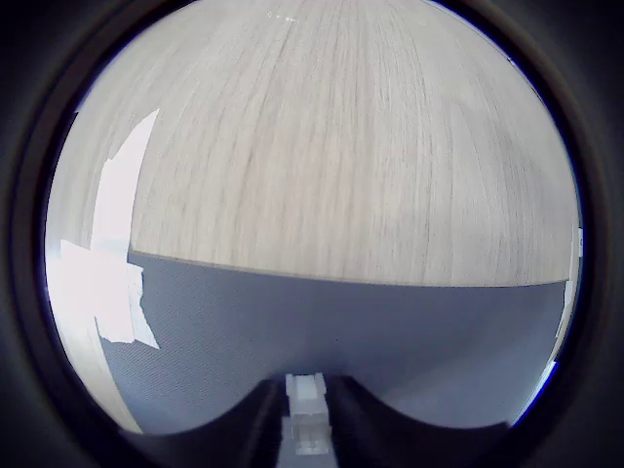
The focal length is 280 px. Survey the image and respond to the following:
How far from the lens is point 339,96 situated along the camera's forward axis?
0.083 meters

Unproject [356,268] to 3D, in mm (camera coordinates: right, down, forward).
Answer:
(12, 8, 82)

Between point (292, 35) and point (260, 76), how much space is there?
0.105ft

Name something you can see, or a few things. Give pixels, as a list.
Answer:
- small block (307, 415)

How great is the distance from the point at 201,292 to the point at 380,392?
71 millimetres

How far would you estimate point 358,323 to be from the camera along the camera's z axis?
82 millimetres

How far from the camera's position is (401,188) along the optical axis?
8.4 centimetres

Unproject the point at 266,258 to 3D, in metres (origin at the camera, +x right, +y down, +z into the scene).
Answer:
(-0.014, 0.005, 0.080)

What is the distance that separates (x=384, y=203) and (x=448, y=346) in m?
0.060

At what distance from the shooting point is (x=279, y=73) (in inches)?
3.18

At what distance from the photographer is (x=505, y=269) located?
0.089 m

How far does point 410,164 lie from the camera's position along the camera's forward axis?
3.34 inches

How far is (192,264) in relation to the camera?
0.077 meters

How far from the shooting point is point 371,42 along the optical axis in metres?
0.085
